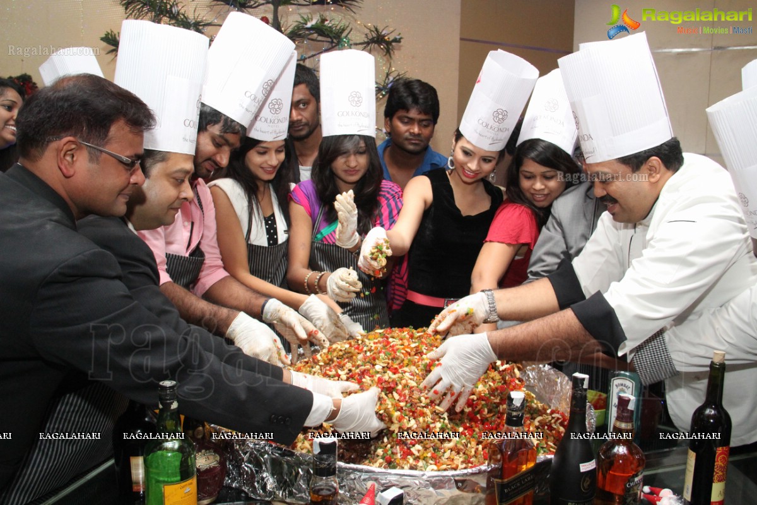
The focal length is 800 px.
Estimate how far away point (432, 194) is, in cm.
254.2
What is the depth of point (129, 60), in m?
1.988
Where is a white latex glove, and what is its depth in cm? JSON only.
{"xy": [458, 368], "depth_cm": 169.5}
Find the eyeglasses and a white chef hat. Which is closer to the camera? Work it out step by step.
Eyeglasses: at (113, 154), depth ≈ 151.8 cm
White chef hat: at (163, 79), depth ≈ 198.4 cm
Comparison: 151.8 < 198.4
Closer to the camera: eyeglasses
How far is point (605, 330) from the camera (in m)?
1.758
